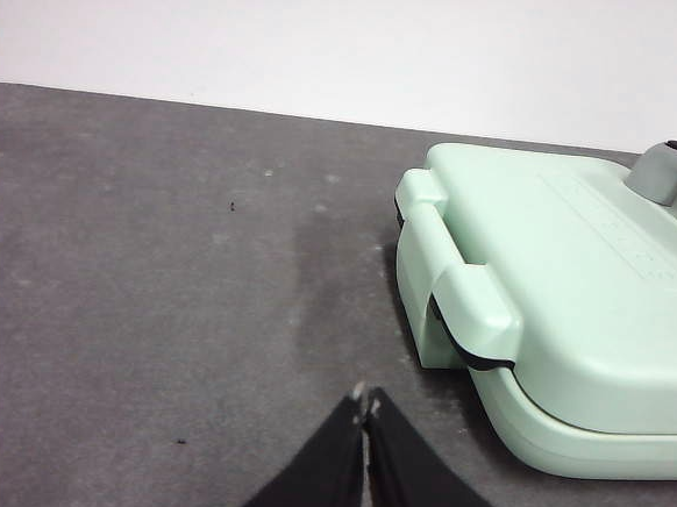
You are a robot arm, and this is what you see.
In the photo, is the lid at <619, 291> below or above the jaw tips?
above

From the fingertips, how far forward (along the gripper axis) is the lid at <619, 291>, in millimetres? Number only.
122

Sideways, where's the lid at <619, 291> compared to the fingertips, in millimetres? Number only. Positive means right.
+116

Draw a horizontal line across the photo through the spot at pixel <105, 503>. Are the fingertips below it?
no

